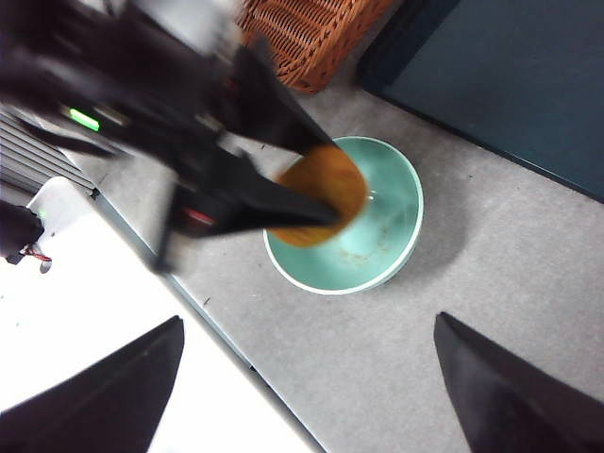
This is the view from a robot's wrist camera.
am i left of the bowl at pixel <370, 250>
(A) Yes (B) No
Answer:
A
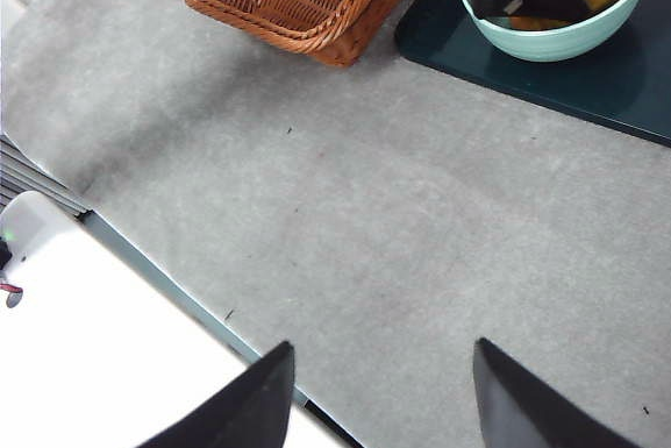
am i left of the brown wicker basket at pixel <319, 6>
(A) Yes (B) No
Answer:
B
